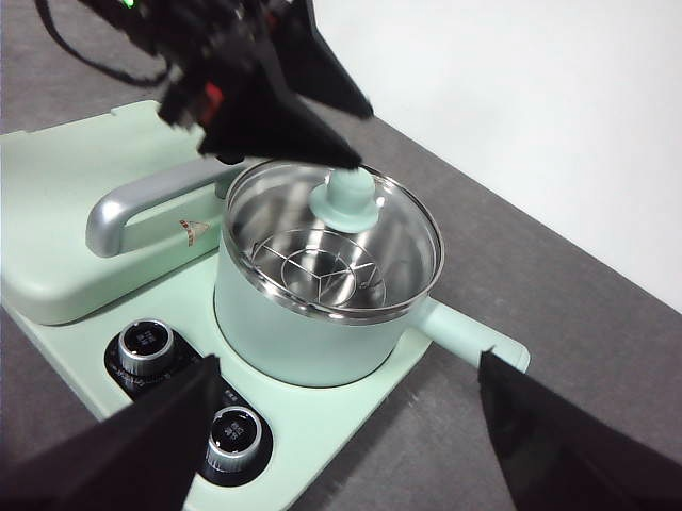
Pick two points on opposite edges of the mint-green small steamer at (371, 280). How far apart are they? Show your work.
Physical span ~ 14.8 cm
Endpoints: (371, 169), (371, 372)
Apparent span = 372 - 169 = 203 px
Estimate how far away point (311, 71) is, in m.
0.285
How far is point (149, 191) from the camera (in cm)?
33.3
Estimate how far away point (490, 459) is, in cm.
40.6
